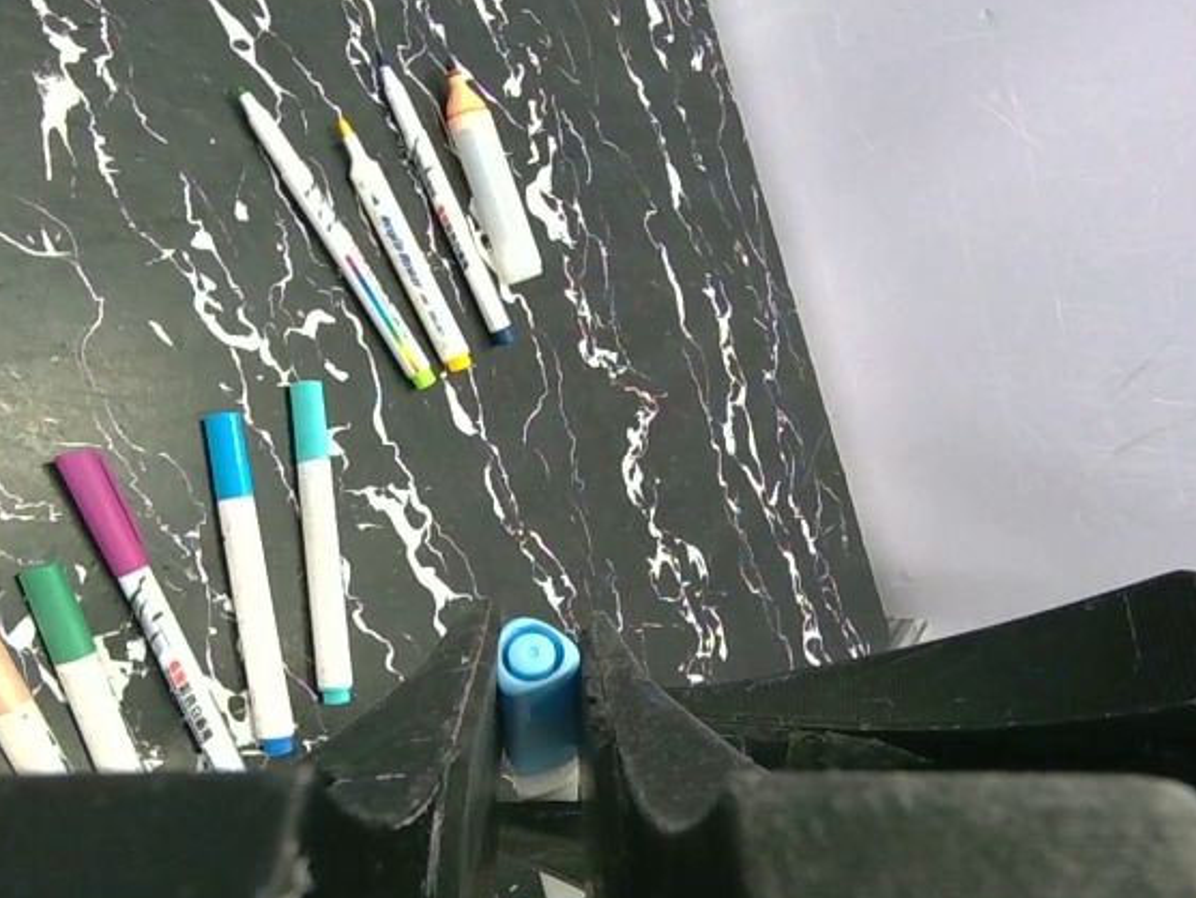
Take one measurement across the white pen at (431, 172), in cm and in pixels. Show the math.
Real size ≈ 13.4 cm
Edge pixels: (379, 54), (507, 343)
Size in pixels = √((507 - 379)² + (343 - 54)²) = 316 px
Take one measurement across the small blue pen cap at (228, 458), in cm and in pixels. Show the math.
Real size ≈ 3.0 cm
Edge pixels: (221, 412), (234, 497)
Size in pixels = √((234 - 221)² + (497 - 412)²) = 86 px
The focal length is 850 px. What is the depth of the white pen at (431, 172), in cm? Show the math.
Depth = focal length × real size / size in pixels = 850 × 13.4 / 316 = 36.0 cm
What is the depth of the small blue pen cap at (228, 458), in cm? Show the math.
Depth = focal length × real size / size in pixels = 850 × 3.0 / 86 = 29.7 cm
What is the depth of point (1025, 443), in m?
0.613
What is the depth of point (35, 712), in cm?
24.4
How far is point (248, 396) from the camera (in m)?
0.309
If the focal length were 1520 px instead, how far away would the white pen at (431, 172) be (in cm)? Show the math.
Depth = focal length × real size / size in pixels = 1520 × 13.4 / 316 = 64.5 cm
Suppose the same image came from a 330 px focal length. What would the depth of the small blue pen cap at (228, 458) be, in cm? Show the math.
Depth = focal length × real size / size in pixels = 330 × 3.0 / 86 = 11.5 cm
